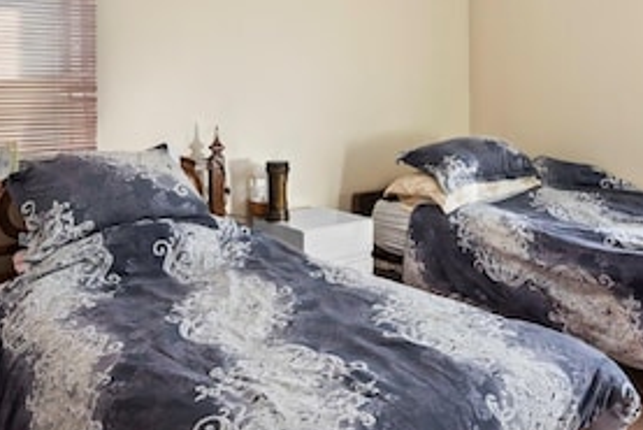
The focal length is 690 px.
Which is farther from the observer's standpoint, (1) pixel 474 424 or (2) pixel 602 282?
(2) pixel 602 282

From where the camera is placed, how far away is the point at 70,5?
3.03 meters

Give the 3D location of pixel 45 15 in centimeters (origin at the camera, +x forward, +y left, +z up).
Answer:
(298, 112, 84)

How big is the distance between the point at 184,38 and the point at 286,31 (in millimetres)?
565

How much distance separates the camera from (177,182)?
275cm

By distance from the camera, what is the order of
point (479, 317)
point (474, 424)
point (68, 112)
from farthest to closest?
point (68, 112)
point (479, 317)
point (474, 424)

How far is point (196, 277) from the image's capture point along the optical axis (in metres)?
2.42

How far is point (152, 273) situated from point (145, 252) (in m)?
0.07

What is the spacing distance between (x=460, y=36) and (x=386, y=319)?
295 centimetres

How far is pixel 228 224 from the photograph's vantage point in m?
2.69

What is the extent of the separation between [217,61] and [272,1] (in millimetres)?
456

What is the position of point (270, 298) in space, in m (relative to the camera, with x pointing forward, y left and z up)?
(2.19, 0.14, -0.24)

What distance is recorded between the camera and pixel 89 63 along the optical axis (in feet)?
10.2

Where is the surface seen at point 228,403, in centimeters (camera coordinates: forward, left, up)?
(150, 17, -36)

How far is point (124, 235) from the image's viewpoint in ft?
8.03

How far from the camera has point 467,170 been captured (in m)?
3.45

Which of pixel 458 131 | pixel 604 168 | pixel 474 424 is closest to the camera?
pixel 474 424

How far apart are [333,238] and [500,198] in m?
0.91

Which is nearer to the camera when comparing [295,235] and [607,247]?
[607,247]

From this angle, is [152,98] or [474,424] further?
[152,98]

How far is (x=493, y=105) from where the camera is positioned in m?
4.38

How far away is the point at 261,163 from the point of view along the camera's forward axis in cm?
365

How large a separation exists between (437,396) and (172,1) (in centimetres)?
242
